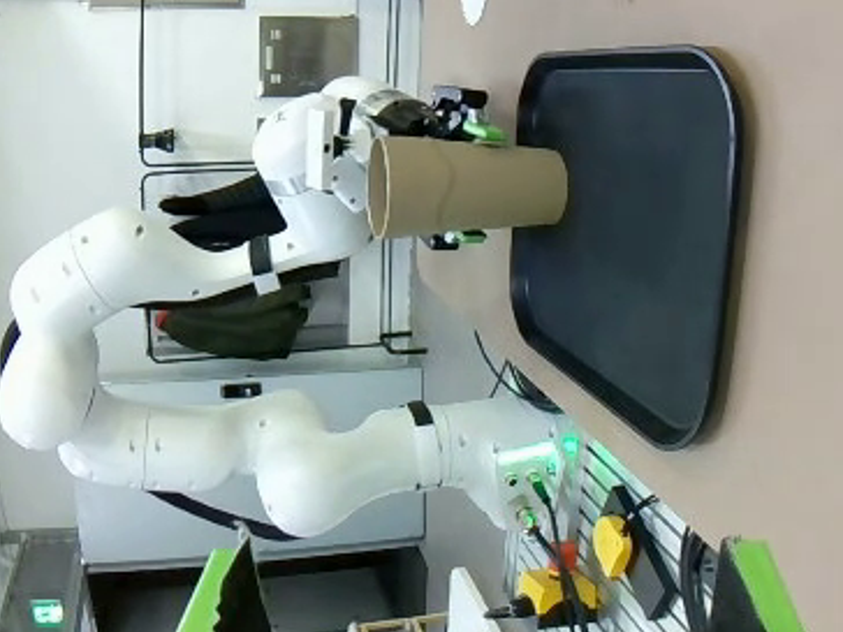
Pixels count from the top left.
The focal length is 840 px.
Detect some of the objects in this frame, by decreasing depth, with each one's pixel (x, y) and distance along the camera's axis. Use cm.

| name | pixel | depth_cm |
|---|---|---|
| metal cabinet | [123, 528] | 423.0 |
| dark jacket | [265, 327] | 415.8 |
| green exit sign | [42, 612] | 407.1 |
| black plastic tray | [628, 295] | 61.0 |

